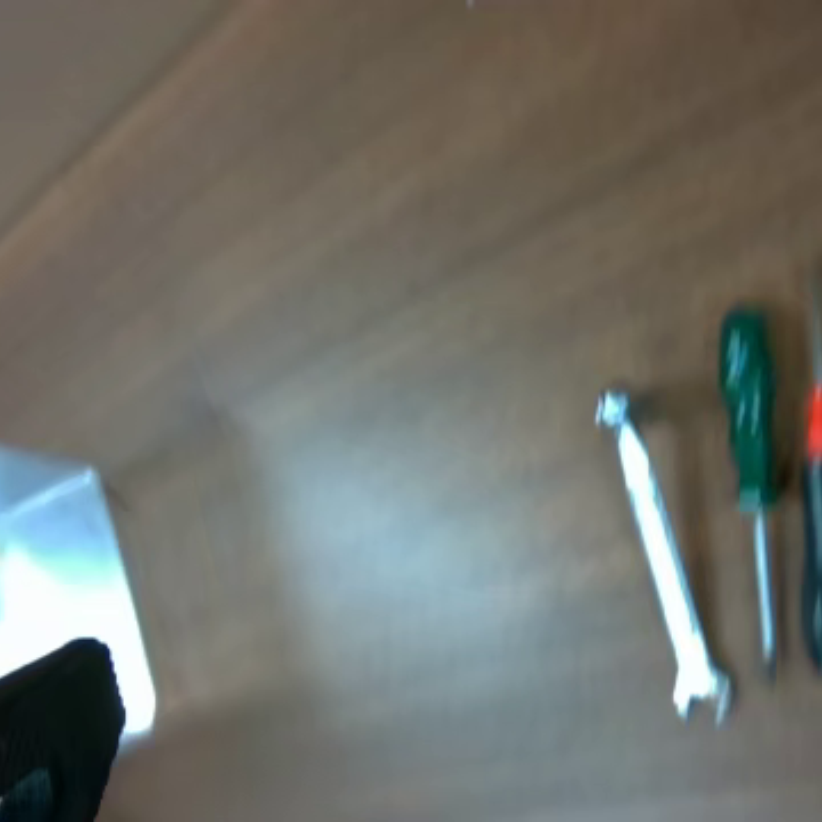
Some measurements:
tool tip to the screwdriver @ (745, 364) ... 20cm
